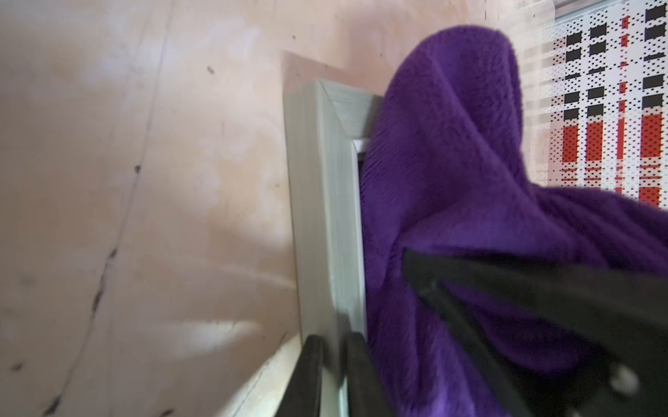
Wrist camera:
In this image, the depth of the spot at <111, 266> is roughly 0.064 m.
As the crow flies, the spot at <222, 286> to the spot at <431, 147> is 0.083 m.
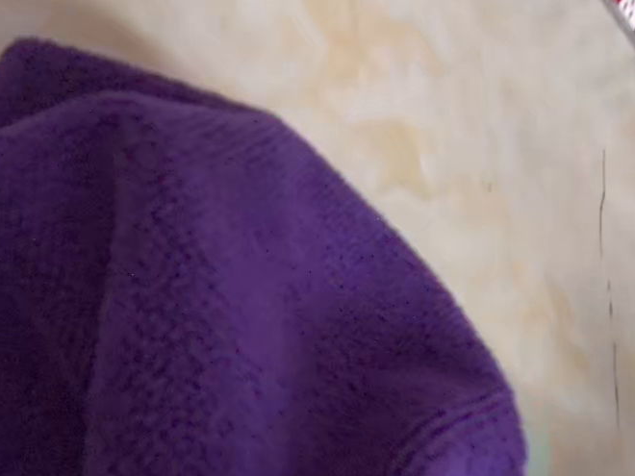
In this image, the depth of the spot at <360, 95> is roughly 0.230 m.
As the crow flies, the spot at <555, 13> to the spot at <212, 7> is 0.247 m.
